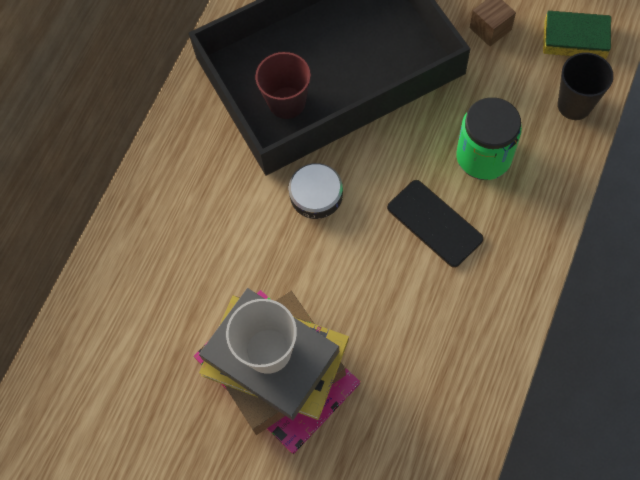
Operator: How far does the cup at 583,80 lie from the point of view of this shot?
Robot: 4.8 feet
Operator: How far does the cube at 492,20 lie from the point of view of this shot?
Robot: 4.9 feet
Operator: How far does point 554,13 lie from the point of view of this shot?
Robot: 5.0 feet
